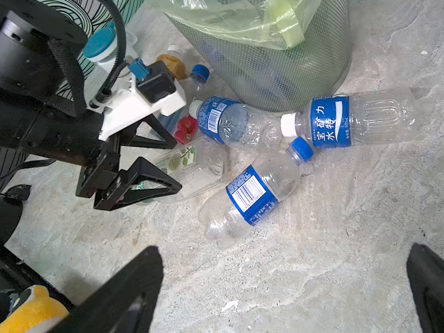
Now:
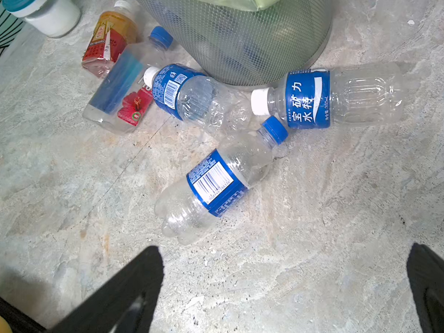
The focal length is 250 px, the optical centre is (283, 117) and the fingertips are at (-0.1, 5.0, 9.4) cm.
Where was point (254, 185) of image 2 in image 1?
[283, 199]
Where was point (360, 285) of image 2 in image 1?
[384, 294]
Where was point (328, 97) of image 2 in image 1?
[348, 118]
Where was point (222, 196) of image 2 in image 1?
[256, 205]
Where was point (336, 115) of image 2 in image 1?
[356, 134]
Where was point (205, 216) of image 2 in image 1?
[239, 227]
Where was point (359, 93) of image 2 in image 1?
[376, 114]
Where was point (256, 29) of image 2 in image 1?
[285, 63]
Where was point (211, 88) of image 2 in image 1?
[247, 114]
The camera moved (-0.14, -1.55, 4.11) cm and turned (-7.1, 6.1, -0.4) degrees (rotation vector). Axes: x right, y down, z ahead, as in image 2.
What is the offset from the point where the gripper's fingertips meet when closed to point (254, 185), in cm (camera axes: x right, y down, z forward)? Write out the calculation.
Match in image 1: (283, 199)
Lens distortion: small, but non-square pixels can throw off triangulation
Estimated depth ≈ 29.7 cm
Right of the camera ≈ -3.5 cm
Down from the camera ≈ 7.7 cm
Offset = (right, down, depth) − fingertips = (-3.5, 7.7, 29.7) − (-0.1, 5.0, 9.4) = (-3.4, 2.7, 20.3) cm
Between the fingers? no
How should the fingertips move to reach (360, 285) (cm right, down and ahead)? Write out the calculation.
Match in image 1: (384, 294)
Lens distortion: small
With the camera's turn undone = (384, 294) rotated by (7.1, -6.1, 0.4) degrees = (347, 247)
Shift in y = 247 − 285 = -38 px
Pixels from centre = 247 − 117 = 130 px
Depth = (focal length × move down − pixels from centre × move ahead) ÷ shift = (250 × (-1.55) − 130 × 4.11) ÷ (-38) = (-387.5 − 534.3) ÷ (-38) = -921.8 ÷ (-38) = 24.3 cm
Right of the camera ≈ 7.5 cm
Down from the camera ≈ 15.4 cm
Offset = (right, down, depth) − fingertips = (7.5, 15.4, 24.3) − (-0.1, 5.0, 9.4) = (7.6, 10.4, 14.9) cm
Between the fingers? no
